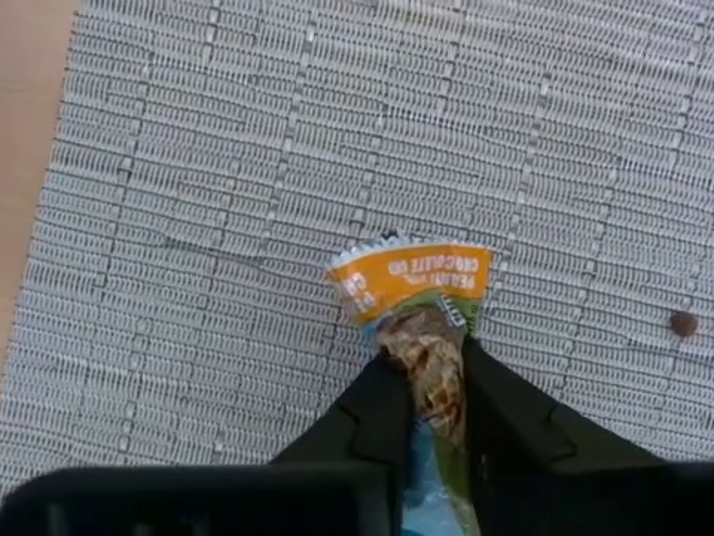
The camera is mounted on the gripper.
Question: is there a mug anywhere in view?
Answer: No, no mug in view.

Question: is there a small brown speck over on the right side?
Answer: Yes, there's a small round brown speck lying on the right side.

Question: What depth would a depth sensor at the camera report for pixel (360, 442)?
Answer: 2.5 inches

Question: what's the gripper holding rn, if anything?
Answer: It's holding a snack bar in a colourful wrapper.

